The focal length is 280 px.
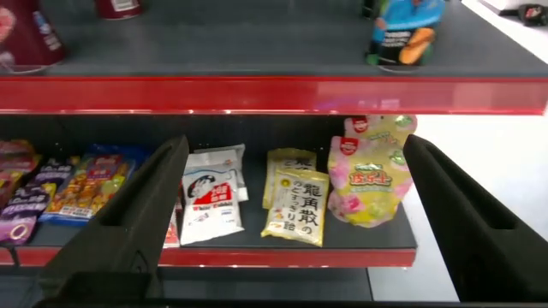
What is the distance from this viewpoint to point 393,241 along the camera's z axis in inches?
24.12

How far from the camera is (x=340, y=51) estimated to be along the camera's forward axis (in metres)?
0.337

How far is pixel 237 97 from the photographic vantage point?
1.006 ft

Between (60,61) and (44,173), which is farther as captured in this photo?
(44,173)

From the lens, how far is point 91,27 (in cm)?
40.7

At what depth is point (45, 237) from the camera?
0.632 metres

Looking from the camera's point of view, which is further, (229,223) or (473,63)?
(229,223)

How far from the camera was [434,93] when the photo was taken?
0.990 feet

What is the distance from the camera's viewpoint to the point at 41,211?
2.197 feet

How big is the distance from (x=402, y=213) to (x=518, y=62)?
16.97 inches

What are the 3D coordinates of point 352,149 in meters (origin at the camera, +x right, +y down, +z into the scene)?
(0.158, -0.011, 0.563)

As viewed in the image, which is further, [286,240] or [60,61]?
[286,240]

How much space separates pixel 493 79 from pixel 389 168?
27.6 cm

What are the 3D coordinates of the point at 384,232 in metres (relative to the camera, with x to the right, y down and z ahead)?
(0.247, 0.173, 0.629)

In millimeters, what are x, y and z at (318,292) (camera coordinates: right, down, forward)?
(145, 447, 915)

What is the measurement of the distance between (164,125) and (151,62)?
0.464 m

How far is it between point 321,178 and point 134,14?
514 mm

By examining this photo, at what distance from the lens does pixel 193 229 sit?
619mm

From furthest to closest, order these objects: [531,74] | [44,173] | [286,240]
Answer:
[44,173] > [286,240] > [531,74]

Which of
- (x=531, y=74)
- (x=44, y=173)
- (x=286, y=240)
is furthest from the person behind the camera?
(x=44, y=173)

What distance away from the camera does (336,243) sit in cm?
60.9

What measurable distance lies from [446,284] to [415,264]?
0.387 feet

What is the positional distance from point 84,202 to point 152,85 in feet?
1.675
